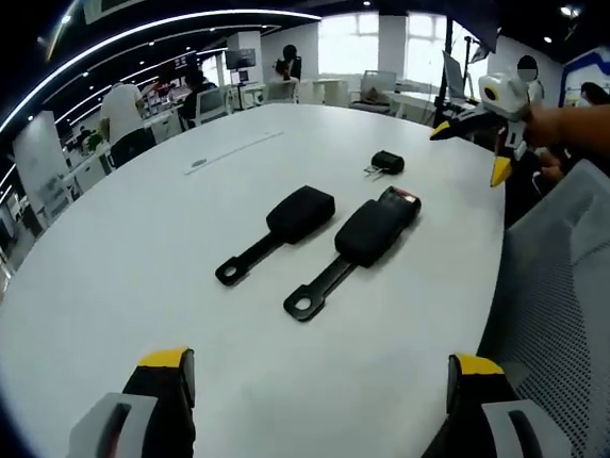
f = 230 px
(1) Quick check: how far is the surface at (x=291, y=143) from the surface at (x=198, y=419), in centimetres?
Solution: 52.5
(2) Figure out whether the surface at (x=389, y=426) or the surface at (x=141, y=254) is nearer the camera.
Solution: surface at (x=389, y=426)
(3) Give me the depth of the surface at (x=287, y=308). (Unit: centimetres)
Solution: 18.5
